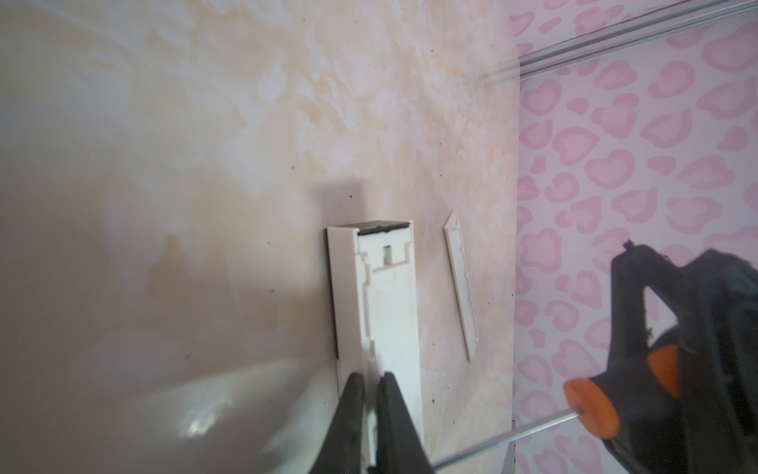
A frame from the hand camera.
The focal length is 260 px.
which object is farther from the fingertips, the screwdriver at x=591, y=403 or the loose cover at x=460, y=283? just the name please. Return JSON.
=> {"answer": "loose cover"}
From the camera's view, to reach the screwdriver at x=591, y=403, which way must the slim white remote at x=393, y=313 travel horizontally? Return JSON.
=> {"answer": "right"}
To put the screwdriver at x=591, y=403 at the slim white remote at x=393, y=313, which way in the frame must it move? Answer with up or down. Return JSON.
=> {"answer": "up"}
